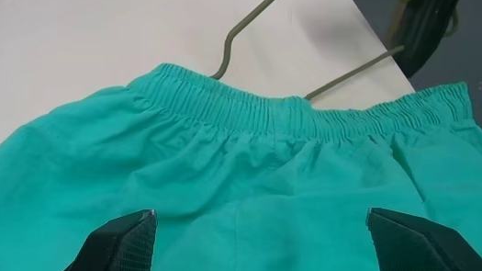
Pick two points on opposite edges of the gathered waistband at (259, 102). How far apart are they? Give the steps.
Actual size ≈ 20.3 cm
Edge pixels: (143, 95), (471, 117)
Size in the image = sqrt((471 - 143)^2 + (117 - 95)^2) = 329 px
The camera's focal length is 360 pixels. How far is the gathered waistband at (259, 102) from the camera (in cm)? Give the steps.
Depth = focal length * actual size / size in the image = 360 * 20.3 / 329 = 22.2 cm
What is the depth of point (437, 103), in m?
0.229
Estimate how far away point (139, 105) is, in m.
0.212
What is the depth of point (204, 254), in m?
0.163
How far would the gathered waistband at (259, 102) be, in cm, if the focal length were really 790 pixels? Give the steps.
Depth = focal length * actual size / size in the image = 790 * 20.3 / 329 = 48.7 cm
